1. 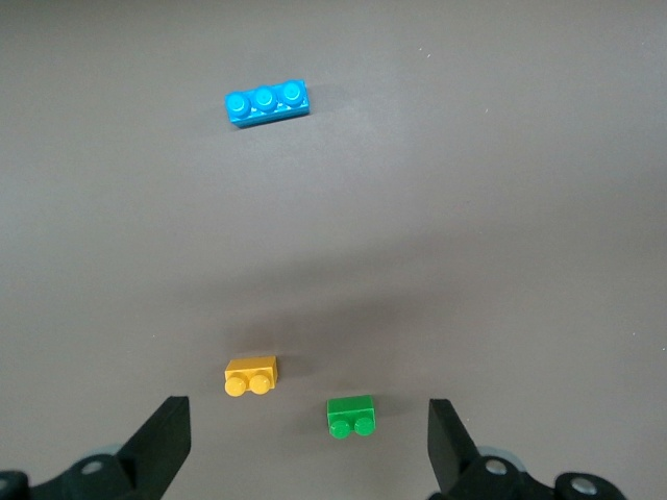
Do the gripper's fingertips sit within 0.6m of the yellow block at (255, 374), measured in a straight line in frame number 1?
yes
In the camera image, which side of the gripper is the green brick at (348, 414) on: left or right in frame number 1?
right
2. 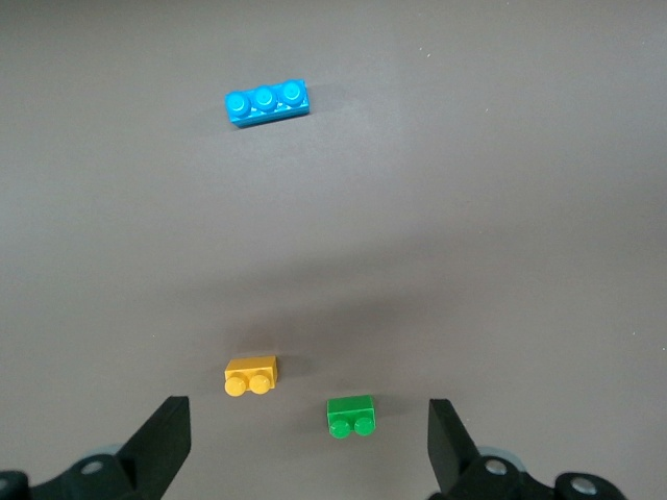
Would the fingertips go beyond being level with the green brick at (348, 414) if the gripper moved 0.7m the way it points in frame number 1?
yes
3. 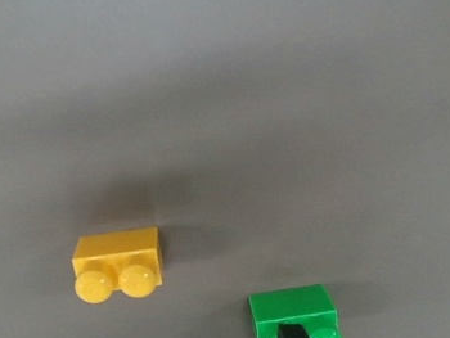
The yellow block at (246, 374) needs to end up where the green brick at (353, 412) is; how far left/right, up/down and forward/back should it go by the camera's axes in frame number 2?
right: 0.14m / down: 0.06m / forward: 0.02m
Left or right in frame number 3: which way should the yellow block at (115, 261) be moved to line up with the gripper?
right
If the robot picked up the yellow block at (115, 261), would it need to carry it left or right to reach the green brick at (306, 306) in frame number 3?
right
